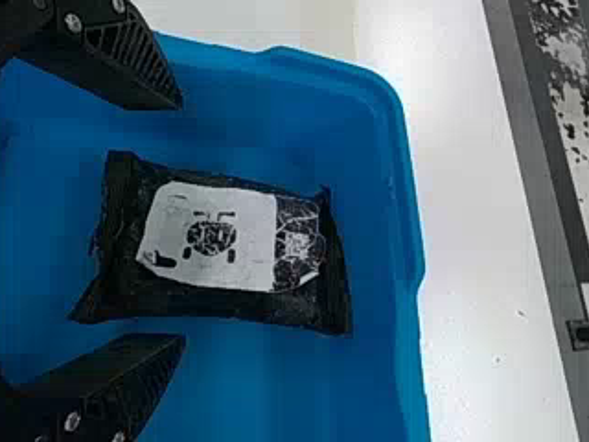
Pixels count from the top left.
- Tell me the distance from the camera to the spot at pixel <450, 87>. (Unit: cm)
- 34.9 cm.
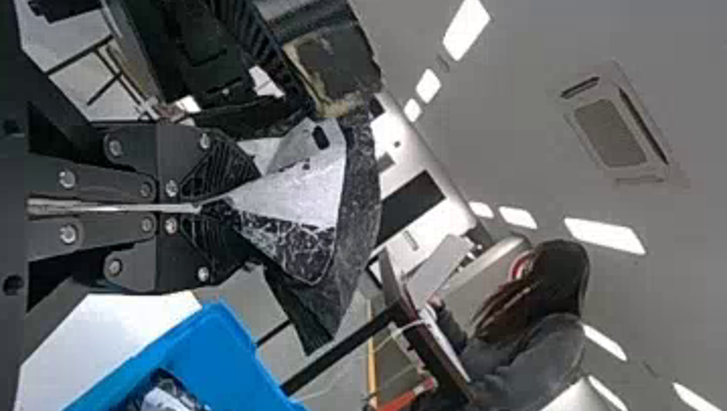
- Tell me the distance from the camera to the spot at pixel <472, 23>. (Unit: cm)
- 391.0 cm.
